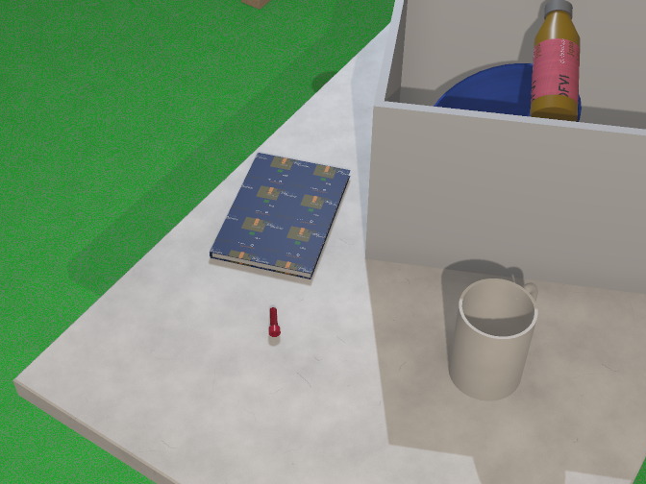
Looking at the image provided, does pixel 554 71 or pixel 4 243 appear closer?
pixel 554 71

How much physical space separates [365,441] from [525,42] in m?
0.517

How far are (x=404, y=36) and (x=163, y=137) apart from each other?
1.394m

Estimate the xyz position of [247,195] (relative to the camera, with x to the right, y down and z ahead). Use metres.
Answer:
(-0.089, -0.055, 1.166)

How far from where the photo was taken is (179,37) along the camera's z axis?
276.9 centimetres

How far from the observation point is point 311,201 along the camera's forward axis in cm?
116.0

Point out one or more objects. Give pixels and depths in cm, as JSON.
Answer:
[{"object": "mug", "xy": [489, 355], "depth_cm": 93.0}, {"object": "bottle", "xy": [556, 65], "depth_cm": 103.7}, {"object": "bolt", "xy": [274, 326], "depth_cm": 103.1}, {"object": "book", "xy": [282, 215], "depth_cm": 114.4}]

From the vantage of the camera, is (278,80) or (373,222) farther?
(278,80)

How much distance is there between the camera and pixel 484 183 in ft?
3.285

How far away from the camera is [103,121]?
2521 millimetres

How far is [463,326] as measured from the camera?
930 millimetres

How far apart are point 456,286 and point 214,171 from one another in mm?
1390

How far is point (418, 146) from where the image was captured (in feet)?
3.214

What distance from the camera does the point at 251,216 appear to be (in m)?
1.142

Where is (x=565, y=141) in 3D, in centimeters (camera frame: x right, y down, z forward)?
(23.2, -9.6, 94.5)

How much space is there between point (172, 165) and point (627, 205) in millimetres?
1576

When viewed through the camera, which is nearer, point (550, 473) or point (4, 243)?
point (550, 473)

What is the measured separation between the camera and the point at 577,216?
3.323ft
